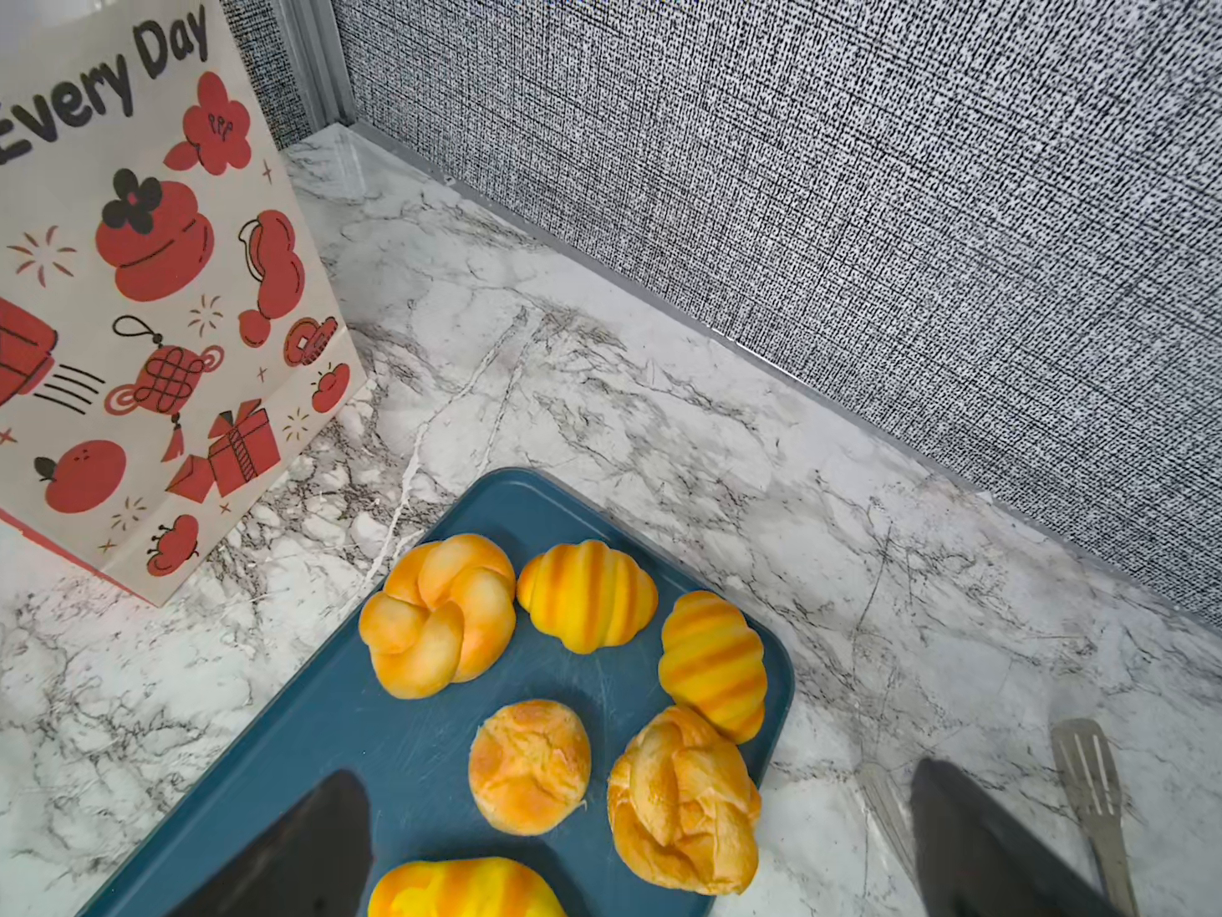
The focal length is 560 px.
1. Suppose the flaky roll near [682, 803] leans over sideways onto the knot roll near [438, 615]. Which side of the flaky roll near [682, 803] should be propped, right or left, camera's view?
Left
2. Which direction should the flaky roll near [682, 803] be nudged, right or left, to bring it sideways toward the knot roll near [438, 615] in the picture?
Left
